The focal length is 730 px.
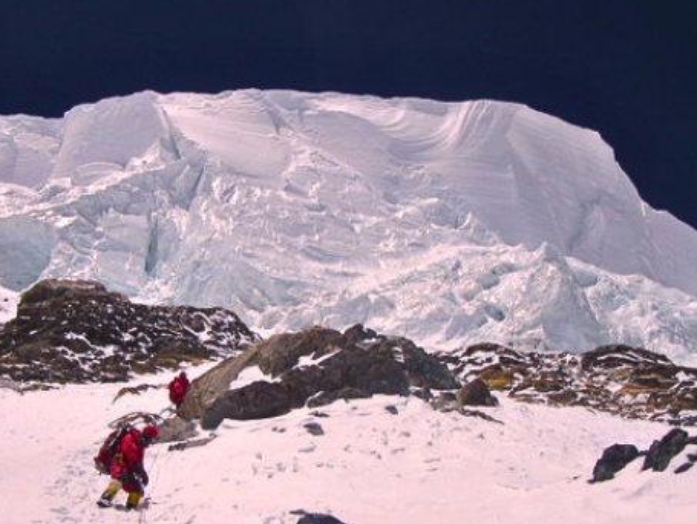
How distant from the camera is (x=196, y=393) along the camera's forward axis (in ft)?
56.5

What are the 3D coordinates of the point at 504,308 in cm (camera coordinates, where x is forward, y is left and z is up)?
(7240, -1526, -469)

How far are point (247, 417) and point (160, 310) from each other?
38.7 meters

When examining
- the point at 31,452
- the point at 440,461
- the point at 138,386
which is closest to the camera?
the point at 440,461

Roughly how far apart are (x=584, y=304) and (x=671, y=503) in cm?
6958

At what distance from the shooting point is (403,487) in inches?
395

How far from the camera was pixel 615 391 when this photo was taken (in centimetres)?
3917

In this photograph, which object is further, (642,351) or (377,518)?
(642,351)

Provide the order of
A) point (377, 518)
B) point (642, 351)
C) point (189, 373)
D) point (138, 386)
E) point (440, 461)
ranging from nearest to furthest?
point (377, 518) < point (440, 461) < point (138, 386) < point (189, 373) < point (642, 351)

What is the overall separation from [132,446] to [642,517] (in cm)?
617

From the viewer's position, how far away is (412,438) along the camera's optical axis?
12441 mm

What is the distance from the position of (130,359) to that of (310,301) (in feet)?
124

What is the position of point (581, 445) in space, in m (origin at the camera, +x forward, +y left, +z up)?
(14.56, -4.60, -3.65)

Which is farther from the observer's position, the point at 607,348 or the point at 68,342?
the point at 607,348

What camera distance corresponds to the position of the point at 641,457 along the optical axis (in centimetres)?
952

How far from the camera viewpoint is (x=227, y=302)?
74.9m

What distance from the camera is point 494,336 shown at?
229ft

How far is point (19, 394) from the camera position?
24.7 metres

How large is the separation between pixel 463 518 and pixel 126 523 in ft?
13.1

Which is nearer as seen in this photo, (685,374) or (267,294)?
(685,374)

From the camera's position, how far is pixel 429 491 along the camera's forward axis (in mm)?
9933

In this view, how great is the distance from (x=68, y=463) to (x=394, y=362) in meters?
7.68

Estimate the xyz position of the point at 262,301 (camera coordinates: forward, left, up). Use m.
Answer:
(76.34, 9.04, -4.19)
